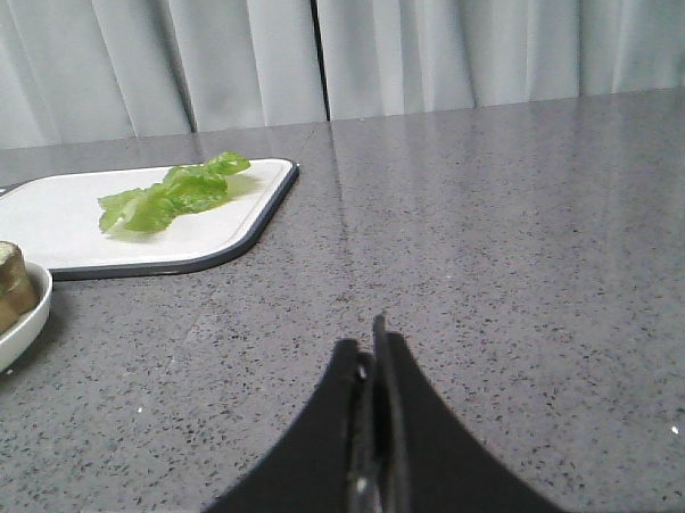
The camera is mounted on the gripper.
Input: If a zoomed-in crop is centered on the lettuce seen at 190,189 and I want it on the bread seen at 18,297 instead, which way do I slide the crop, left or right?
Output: left
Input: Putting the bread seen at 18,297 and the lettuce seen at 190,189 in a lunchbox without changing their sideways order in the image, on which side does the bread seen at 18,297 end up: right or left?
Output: left
